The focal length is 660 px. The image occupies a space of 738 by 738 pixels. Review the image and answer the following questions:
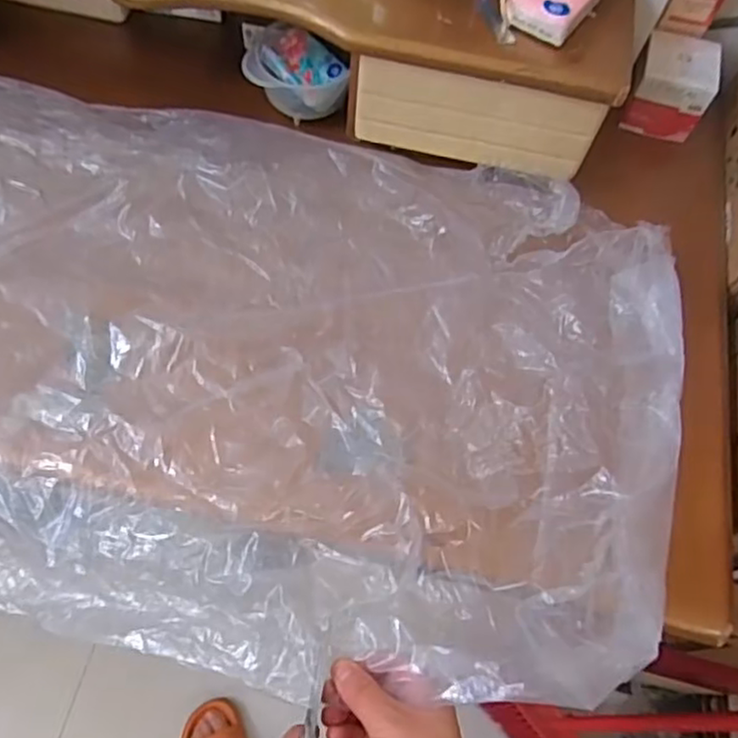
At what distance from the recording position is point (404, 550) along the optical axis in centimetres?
46.2

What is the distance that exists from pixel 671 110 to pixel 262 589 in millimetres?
605

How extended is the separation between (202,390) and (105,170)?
0.775 ft

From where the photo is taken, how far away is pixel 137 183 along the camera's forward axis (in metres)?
0.60

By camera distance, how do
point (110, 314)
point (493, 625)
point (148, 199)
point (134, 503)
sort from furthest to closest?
point (148, 199)
point (110, 314)
point (134, 503)
point (493, 625)

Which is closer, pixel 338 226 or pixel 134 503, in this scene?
pixel 134 503

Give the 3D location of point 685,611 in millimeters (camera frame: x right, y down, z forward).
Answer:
(239, 183, 504)

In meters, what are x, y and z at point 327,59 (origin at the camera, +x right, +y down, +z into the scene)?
(-0.041, -0.302, 0.643)

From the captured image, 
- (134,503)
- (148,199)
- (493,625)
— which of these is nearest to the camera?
(493,625)

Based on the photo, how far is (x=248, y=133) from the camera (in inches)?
24.56

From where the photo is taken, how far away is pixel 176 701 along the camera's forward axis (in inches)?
43.69

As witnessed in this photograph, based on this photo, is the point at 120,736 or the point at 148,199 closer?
the point at 148,199

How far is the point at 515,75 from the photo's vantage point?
1.734ft

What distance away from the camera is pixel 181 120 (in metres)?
0.64

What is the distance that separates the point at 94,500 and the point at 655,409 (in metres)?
0.43

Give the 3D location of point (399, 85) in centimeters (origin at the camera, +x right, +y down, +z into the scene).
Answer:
(2.6, -24.5, 56.9)

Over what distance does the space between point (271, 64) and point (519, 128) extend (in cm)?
24.4

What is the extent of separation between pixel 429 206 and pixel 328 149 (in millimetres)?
107

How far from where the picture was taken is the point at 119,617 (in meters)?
0.48

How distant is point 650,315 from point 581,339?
6.3 cm

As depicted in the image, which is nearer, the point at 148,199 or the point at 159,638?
the point at 159,638

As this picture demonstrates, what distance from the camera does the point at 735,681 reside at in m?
1.03

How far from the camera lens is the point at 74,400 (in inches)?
20.32
